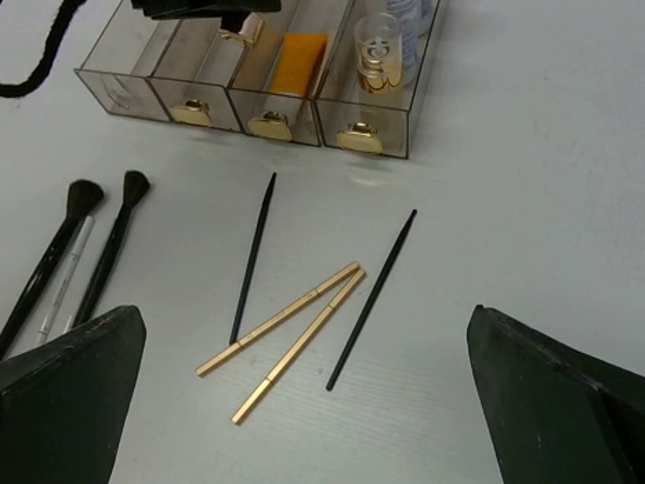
Find which of the box at (141, 64) and the brushes at (44, 270) lies farther from the camera.
the box
What depth does the camera see the point at (210, 348) at? Roughly is fine.
43cm
How much extra distance from the camera does the point at (540, 82) have compared with the sticks at (281, 320)? Roughly is fine.
7cm
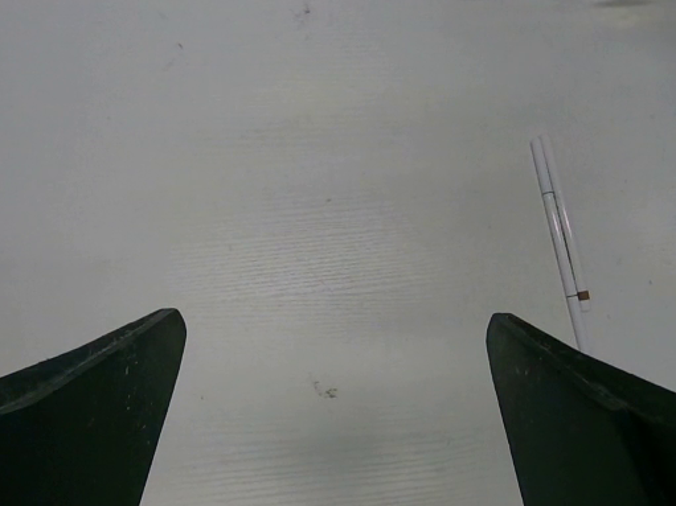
What depth does the camera see the point at (323, 494) at? Roughly is fine.
33cm
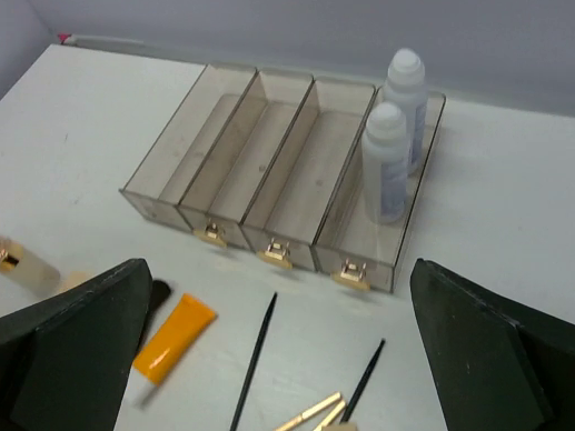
What depth does the camera see the point at (69, 128) at? Roughly is fine.
67cm
